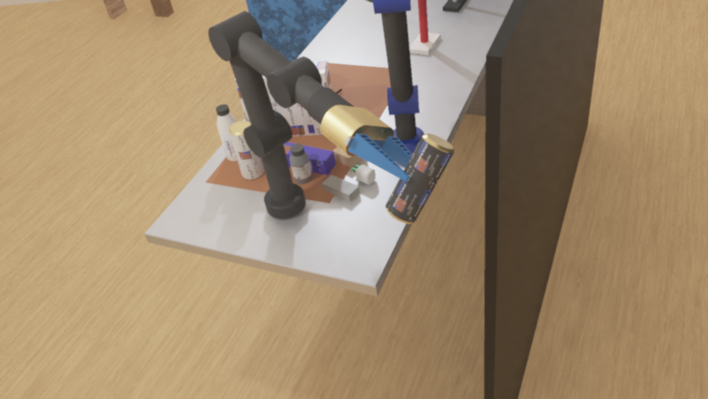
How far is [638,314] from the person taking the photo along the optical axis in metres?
1.972

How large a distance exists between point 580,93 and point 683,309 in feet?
2.344

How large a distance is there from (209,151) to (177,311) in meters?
0.889

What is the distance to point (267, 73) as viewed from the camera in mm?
1161

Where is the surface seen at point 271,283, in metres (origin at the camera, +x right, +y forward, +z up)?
(-0.280, 2.254, -0.283)

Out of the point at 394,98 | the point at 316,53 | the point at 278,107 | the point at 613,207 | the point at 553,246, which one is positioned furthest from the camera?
the point at 613,207

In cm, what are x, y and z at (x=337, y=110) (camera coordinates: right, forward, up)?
(-2.6, 104.8, 14.0)

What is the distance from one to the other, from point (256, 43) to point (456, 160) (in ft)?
5.160

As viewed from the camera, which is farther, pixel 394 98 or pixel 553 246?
pixel 553 246

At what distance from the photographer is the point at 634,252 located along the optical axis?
2.153m

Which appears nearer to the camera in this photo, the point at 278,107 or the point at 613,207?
the point at 278,107

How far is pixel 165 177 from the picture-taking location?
278.0cm

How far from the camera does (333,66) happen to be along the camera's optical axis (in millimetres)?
1880

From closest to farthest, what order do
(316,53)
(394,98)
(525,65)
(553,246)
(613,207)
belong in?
(525,65) < (394,98) < (316,53) < (553,246) < (613,207)

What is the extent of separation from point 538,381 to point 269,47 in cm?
122.2

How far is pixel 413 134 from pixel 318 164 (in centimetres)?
22.8

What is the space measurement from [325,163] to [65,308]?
1.304 metres

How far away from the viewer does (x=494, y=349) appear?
3.976 ft

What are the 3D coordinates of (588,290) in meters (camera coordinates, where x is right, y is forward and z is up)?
(0.728, 2.061, -0.284)

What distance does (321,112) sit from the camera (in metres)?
1.092

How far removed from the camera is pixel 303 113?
159.8cm

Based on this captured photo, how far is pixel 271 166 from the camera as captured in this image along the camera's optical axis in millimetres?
1344

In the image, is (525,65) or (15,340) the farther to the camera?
(15,340)
